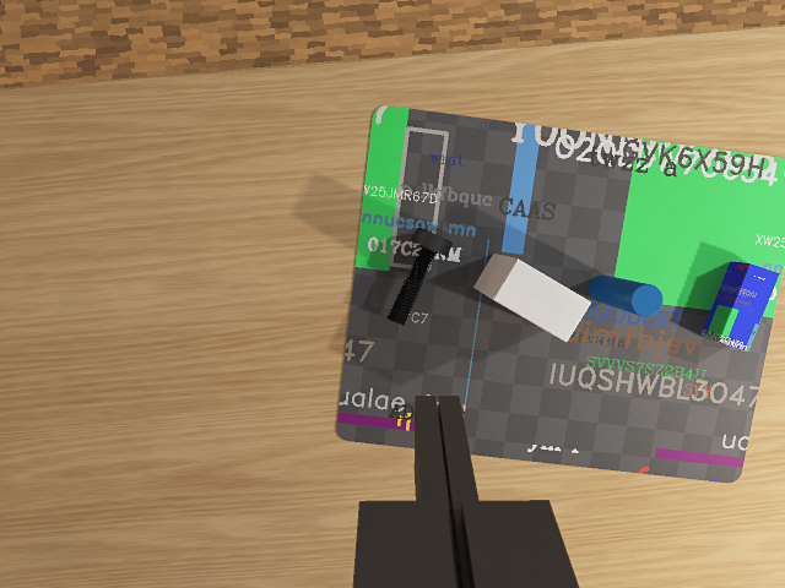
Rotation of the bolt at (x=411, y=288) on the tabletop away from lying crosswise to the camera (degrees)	66
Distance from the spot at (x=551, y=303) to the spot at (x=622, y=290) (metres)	0.06
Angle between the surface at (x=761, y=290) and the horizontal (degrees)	0
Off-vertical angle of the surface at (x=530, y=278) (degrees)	90
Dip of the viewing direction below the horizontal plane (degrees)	83
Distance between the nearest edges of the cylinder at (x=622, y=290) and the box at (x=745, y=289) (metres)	0.08
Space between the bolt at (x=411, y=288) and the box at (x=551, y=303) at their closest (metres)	0.03
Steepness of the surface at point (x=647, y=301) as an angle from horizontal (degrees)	0
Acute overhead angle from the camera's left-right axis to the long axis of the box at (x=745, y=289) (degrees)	72
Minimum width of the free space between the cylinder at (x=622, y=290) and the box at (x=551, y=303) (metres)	0.03
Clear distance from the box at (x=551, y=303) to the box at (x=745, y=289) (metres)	0.13
